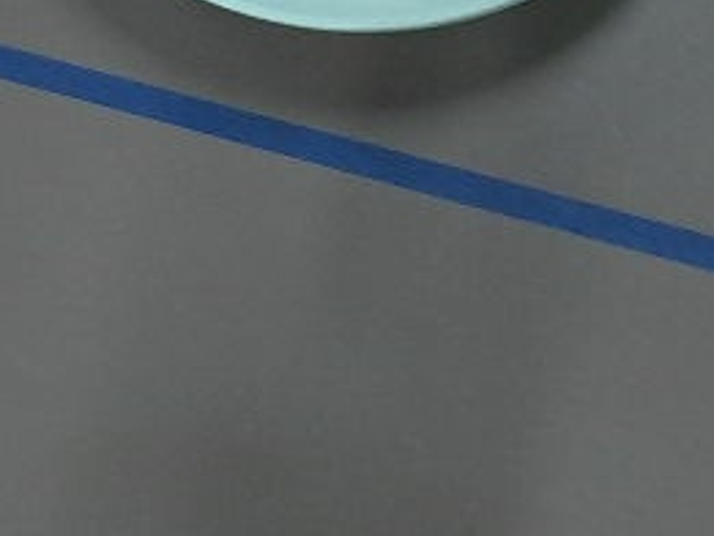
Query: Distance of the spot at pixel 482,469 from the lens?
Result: 36.7 cm
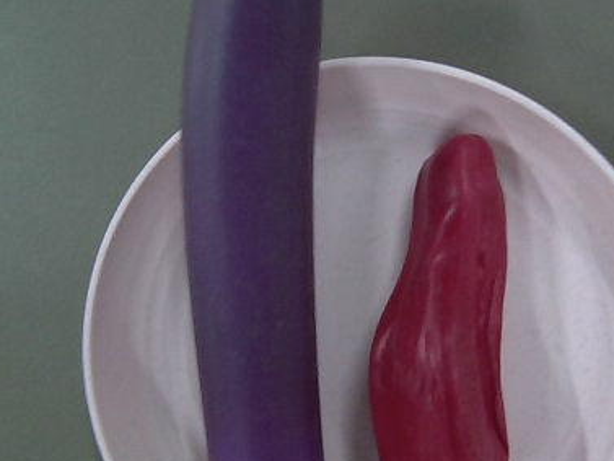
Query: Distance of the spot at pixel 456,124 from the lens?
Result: 25.1 cm
